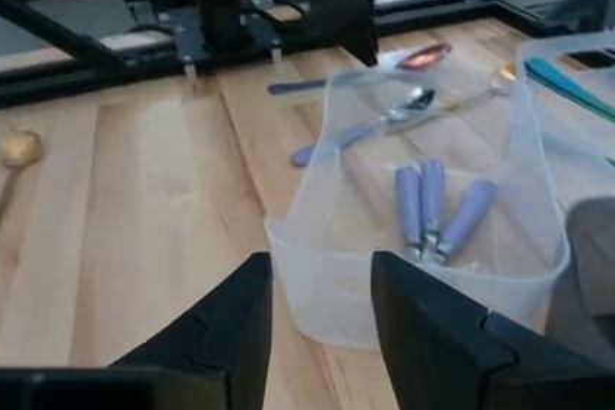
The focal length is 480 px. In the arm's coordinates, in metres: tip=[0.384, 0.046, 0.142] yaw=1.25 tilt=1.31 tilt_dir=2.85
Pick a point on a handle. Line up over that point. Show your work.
Handle: at (481, 196)
Where the gripper would land: below the picture
Gap right in the picture ~ 0.120 m
Gap up in the picture ~ 0.198 m
Picture right, in the arm's axes = (cos(yaw), sin(yaw)) = (cos(1.25), sin(1.25)) = (0.315, 0.949)
Picture up, in the arm's axes = (-sin(yaw), cos(yaw)) = (-0.949, 0.315)
Move = gap right * picture right + gap up * picture up = 0.120 * (0.315, 0.949) + 0.198 * (-0.949, 0.315) = (-0.150, 0.176) m
Goal = tip + move = (0.384, 0.046) + (-0.150, 0.176) = (0.234, 0.222) m
Length of the move = sqrt((-0.150)**2 + 0.176**2) = 0.231 m
Lined up before moving (within 0.02 m)? 0.231 >= 0.02, so no
